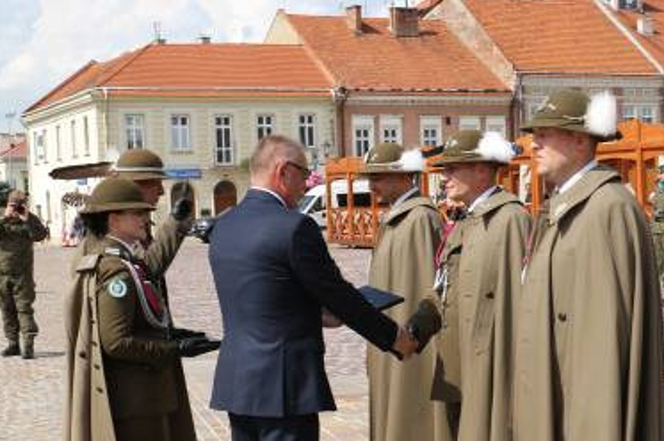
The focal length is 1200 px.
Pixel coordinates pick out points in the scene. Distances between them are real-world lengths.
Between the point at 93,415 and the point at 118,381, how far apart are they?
0.57ft

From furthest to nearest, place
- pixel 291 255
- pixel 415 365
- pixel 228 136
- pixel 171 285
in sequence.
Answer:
pixel 228 136 > pixel 171 285 > pixel 415 365 > pixel 291 255

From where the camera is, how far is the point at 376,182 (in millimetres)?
5953

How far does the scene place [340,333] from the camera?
15126mm

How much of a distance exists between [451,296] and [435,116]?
50879 millimetres

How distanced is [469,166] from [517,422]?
5.08 feet

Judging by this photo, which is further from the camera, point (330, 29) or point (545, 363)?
point (330, 29)

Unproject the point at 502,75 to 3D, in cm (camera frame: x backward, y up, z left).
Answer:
(-5631, 682, -804)

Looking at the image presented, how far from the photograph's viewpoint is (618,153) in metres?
23.7

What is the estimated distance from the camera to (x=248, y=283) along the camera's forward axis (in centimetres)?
452

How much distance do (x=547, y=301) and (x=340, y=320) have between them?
109 centimetres

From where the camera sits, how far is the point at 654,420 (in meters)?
3.71

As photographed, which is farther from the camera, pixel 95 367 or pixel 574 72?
pixel 574 72

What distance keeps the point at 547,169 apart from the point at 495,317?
1031 mm

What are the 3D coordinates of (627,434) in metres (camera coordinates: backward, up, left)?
(-3.67, -0.67, -0.92)

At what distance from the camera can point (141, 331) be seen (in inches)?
200

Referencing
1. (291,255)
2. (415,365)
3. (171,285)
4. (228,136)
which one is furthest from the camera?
(228,136)

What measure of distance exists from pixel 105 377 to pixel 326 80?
167 feet

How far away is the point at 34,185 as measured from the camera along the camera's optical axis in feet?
229

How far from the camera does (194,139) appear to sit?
55.1 meters

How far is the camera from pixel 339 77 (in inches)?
2177

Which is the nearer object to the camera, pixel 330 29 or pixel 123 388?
pixel 123 388

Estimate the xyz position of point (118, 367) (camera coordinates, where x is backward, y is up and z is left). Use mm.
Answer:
(-5049, -616, 894)
